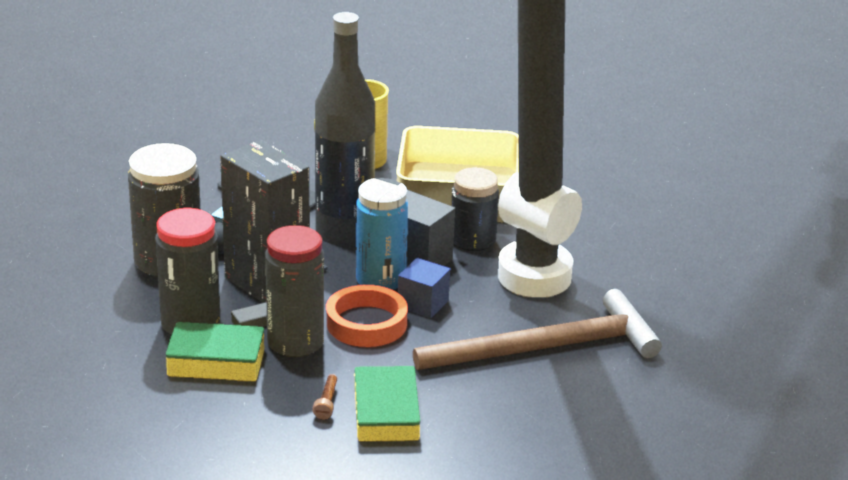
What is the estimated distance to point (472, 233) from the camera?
6.842 feet

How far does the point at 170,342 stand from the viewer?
73.03 inches

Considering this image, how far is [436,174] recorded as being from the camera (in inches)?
89.47

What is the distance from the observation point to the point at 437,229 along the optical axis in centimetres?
202.8

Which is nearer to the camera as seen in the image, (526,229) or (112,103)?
(526,229)

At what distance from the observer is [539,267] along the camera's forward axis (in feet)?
6.596

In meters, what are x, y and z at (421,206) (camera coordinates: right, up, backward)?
(-0.003, 0.042, -2.049)

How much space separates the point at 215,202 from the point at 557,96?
544mm

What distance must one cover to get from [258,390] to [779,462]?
1.892 ft

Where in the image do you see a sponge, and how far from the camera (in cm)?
(386, 403), 177.7 cm

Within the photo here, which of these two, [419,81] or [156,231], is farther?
[419,81]

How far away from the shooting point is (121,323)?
194.0 centimetres

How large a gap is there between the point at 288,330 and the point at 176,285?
0.139 metres

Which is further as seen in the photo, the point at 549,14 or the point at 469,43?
the point at 469,43

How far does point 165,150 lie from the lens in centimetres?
200.3

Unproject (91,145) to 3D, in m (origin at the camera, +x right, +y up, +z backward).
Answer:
(-0.472, 0.134, -2.321)

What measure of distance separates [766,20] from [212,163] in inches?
41.03

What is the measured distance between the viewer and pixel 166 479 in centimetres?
169.7
